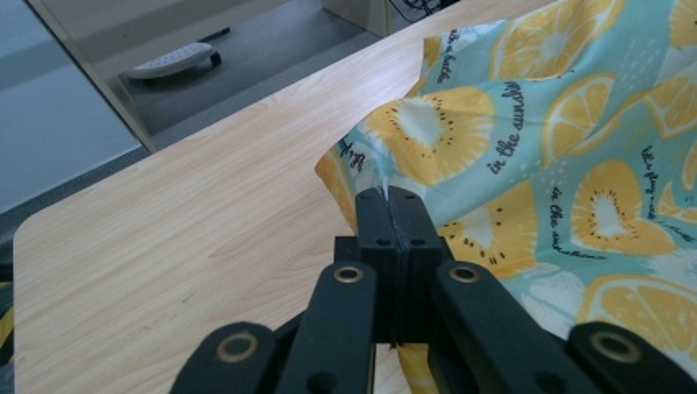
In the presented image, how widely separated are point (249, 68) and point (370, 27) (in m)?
0.61

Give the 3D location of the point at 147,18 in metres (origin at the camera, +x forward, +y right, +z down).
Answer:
(1.119, -0.638, -0.565)

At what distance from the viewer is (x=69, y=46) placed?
103.8 centimetres

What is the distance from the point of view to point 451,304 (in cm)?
6.4

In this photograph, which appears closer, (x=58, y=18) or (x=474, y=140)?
(x=474, y=140)

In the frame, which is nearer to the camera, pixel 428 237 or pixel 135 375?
pixel 428 237

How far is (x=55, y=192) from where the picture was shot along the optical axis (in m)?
1.22

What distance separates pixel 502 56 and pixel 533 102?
0.03 meters

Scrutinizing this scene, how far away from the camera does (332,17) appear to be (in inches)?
73.79

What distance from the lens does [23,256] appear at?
0.34 metres

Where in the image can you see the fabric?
(543,155)

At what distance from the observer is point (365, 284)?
68 millimetres

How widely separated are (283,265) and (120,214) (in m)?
0.19

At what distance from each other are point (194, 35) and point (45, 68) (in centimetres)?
44.4

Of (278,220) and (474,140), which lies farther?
(278,220)

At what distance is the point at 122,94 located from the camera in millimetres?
1346

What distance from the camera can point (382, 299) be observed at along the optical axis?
8.1 cm

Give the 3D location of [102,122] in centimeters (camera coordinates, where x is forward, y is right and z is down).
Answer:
(118.8, -82.6, -25.2)
